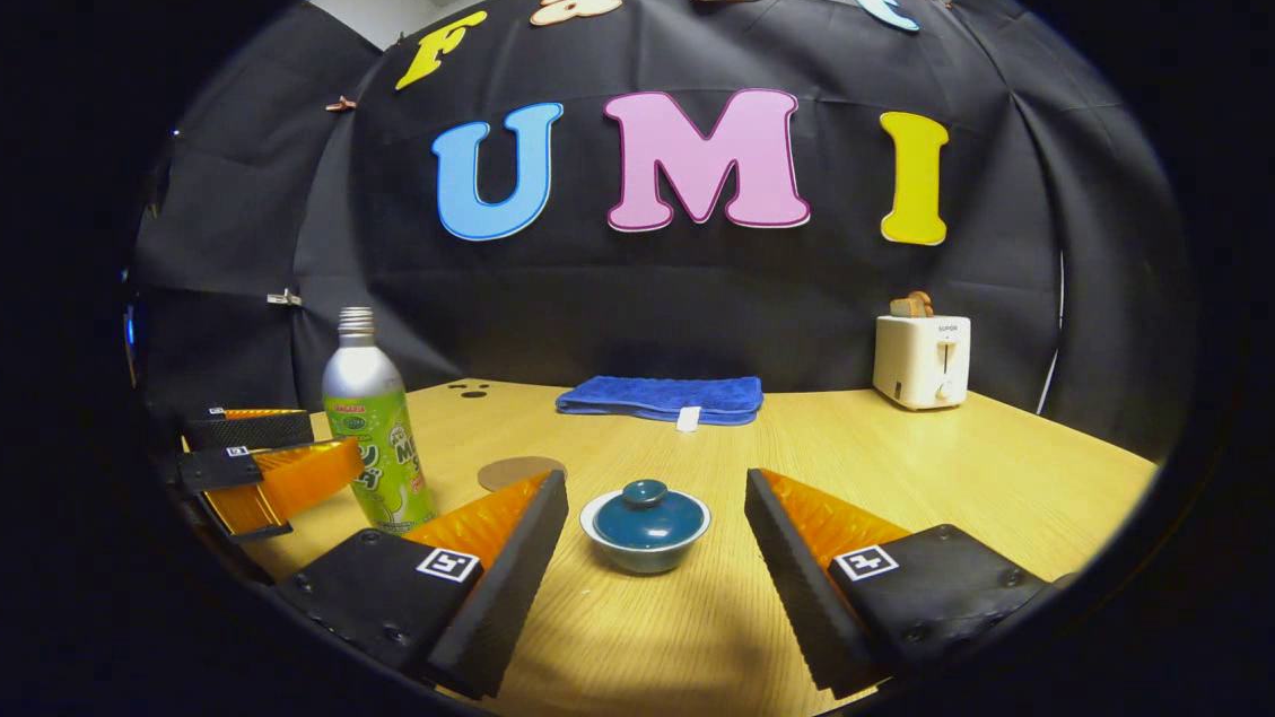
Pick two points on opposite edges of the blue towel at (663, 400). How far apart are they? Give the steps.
Real span ≈ 35.1 cm
Endpoints: (557, 400), (762, 400)
Apparent span = 762 − 557 = 205 px
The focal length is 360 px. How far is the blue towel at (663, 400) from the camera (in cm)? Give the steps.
Depth = focal length × real span / apparent span = 360 × 35.1 / 205 = 61.6 cm
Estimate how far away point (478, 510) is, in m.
0.100
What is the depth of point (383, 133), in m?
0.657
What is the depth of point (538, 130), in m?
0.614
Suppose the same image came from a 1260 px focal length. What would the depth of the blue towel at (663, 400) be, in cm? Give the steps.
Depth = focal length × real span / apparent span = 1260 × 35.1 / 205 = 215.7 cm
